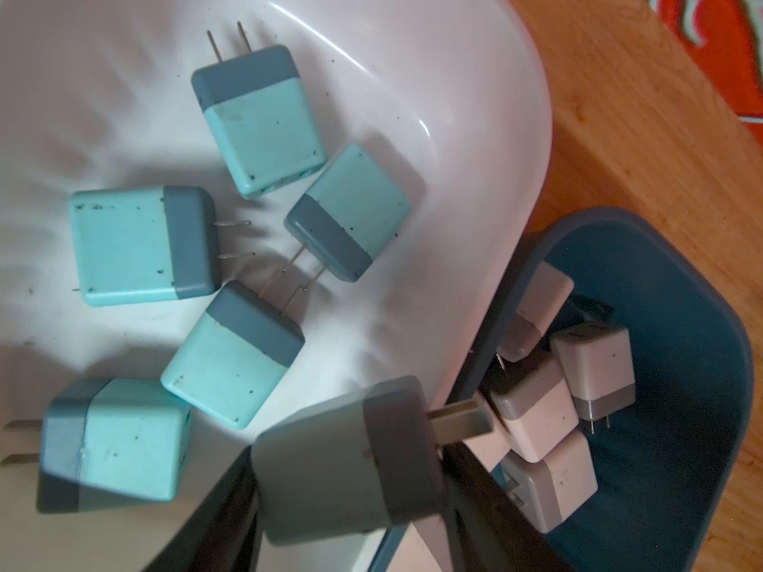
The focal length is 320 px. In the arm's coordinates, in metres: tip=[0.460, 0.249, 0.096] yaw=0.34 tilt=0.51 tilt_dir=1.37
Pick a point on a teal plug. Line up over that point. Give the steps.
Teal plug: at (248, 90)
Going straight down, the gripper lands at: (356, 461)
Gap right in the picture ≈ -0.033 m
Gap up in the picture ≈ 0.117 m
Picture right, in the arm's axes = (cos(yaw), sin(yaw)) = (cos(0.34), sin(0.34)) = (0.943, 0.333)
Picture up, in the arm's axes = (-sin(yaw), cos(yaw)) = (-0.333, 0.943)
Move = gap right × picture right + gap up × picture up = -0.033 × (0.943, 0.333) + 0.117 × (-0.333, 0.943) = (-0.070, 0.099) m
New position = tip + move = (0.460, 0.249) + (-0.070, 0.099) = (0.390, 0.348) m
Length of the move = √((-0.070)² + 0.099²) = 0.121 m
Lined up before the move (within 0.02 m)? 0.121 ≥ 0.02, so no
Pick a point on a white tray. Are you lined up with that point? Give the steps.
White tray: at (461, 139)
Going straight down, the gripper lands at: (356, 461)
Gap right in the picture ≈ 0.062 m
Gap up in the picture ≈ 0.111 m
Picture right, in the arm's axes = (cos(yaw), sin(yaw)) = (cos(0.34), sin(0.34)) = (0.943, 0.333)
Picture up, in the arm's axes = (-sin(yaw), cos(yaw)) = (-0.333, 0.943)
Move = gap right × picture right + gap up × picture up = 0.062 × (0.943, 0.333) + 0.111 × (-0.333, 0.943) = (0.022, 0.125) m
New position = tip + move = (0.460, 0.249) + (0.022, 0.125) = (0.482, 0.374) m
Length of the move = √(0.022² + 0.125²) = 0.127 m
Lined up (within 0.02 m)? 0.127 ≥ 0.02, so no
